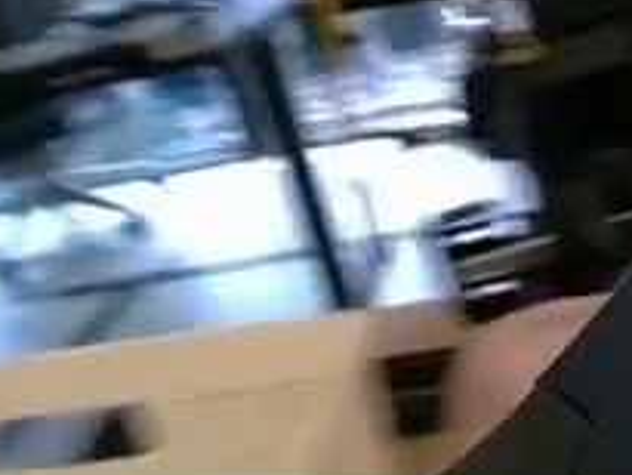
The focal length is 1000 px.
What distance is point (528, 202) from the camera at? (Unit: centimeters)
Approximately 46.5 centimeters.
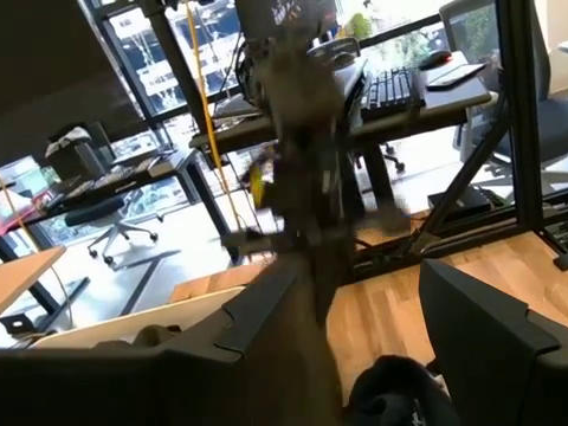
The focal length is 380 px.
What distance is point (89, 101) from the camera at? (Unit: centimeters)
Approximately 349.8 centimeters.
